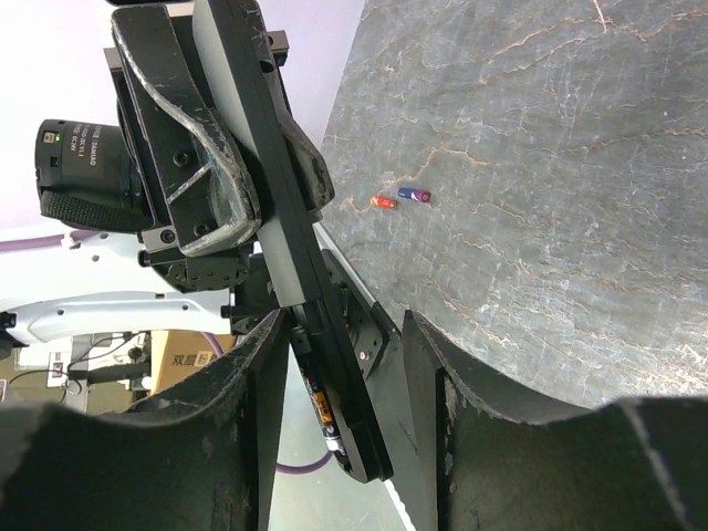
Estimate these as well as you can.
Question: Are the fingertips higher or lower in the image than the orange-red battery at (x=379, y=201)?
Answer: lower

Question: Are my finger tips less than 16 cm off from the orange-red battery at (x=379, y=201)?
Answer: no

